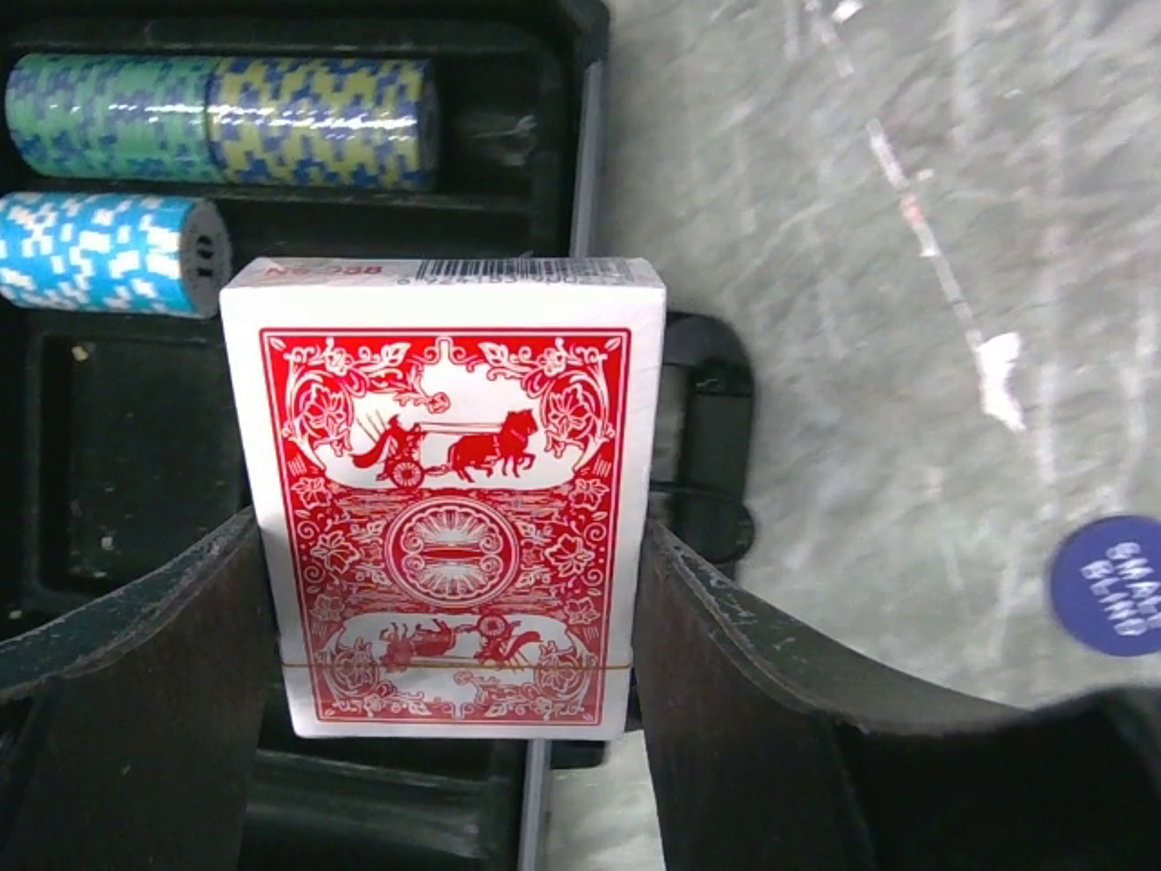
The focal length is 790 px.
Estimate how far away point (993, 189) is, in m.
0.258
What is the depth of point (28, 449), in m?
0.282
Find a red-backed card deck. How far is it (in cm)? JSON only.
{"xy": [447, 380], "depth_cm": 11.7}
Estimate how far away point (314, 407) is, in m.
0.119
